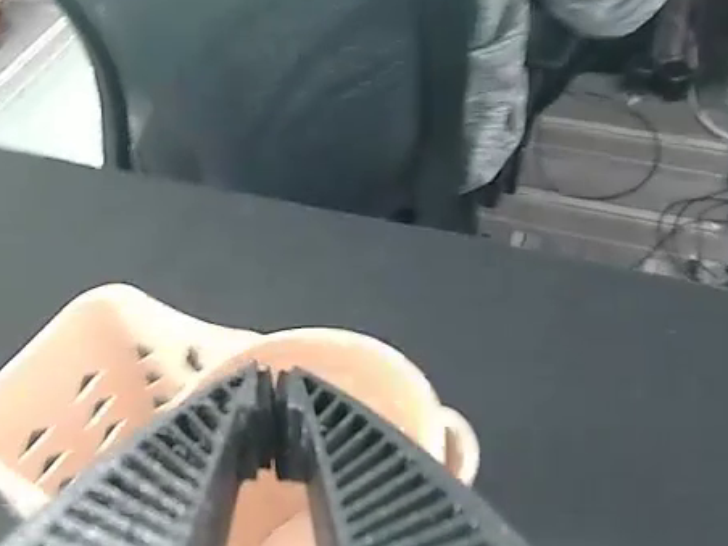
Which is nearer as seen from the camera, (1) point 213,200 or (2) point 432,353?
(2) point 432,353

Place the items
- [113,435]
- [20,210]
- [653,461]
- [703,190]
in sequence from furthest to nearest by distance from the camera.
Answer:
[703,190] → [20,210] → [653,461] → [113,435]

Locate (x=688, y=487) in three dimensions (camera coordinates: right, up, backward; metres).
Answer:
(0.148, -0.098, -0.348)

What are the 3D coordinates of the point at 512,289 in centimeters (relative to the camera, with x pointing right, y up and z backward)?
(8.4, -0.9, -42.1)

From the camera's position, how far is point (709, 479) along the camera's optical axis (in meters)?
0.349

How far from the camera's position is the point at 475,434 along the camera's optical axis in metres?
0.372

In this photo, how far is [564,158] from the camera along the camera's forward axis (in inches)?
55.60

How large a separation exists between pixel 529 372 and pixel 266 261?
0.556 feet

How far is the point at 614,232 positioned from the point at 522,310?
95.5 cm

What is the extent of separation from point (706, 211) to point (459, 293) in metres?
1.033

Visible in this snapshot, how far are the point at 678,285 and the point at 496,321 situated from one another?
0.100m

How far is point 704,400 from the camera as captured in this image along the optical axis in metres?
0.372

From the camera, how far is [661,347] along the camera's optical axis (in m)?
0.391

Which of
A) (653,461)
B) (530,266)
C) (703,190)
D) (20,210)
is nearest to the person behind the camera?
(653,461)

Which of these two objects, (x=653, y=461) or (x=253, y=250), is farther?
(x=253, y=250)

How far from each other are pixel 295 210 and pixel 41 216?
0.181 m

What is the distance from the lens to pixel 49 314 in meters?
0.445

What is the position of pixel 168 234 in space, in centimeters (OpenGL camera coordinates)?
(-12.8, 2.5, -47.3)

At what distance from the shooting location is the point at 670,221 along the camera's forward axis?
129.7cm

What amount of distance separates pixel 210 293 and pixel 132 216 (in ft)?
0.305

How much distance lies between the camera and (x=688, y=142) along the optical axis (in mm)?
1394

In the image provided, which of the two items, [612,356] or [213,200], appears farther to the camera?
[213,200]

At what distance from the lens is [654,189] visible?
4.410 ft
